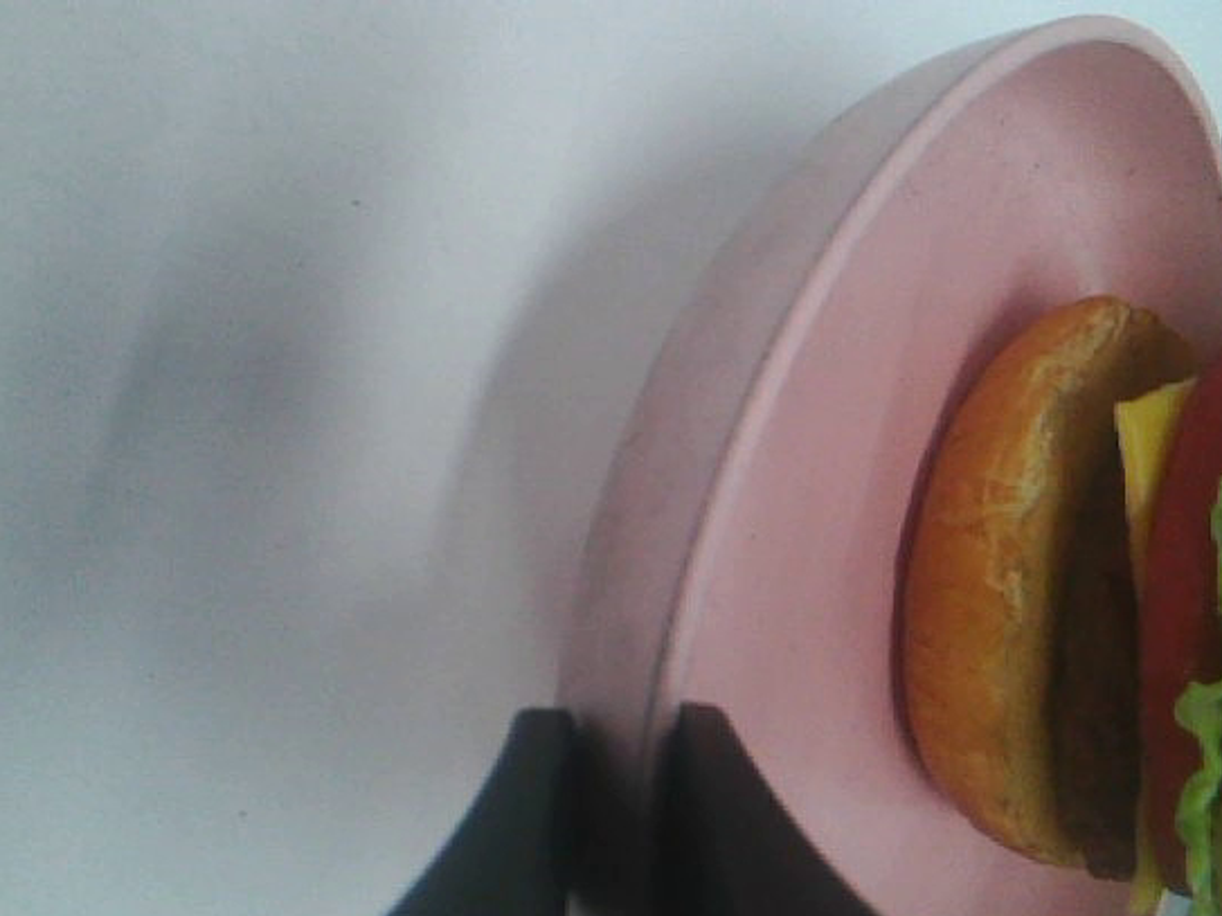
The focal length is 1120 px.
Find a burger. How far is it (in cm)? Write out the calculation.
Location: (1115, 642)
Edges: (1112, 298), (1112, 876)
Size in the image = 876 - 298 = 578 px
Actual size ~ 9.4 cm
Depth = focal length * actual size / size in the image = 1120 * 9.4 / 578 = 18.2 cm
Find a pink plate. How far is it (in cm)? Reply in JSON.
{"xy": [1040, 167], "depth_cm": 17.9}
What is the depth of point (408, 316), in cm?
18.8
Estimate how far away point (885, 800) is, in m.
0.195
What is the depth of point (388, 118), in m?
0.183
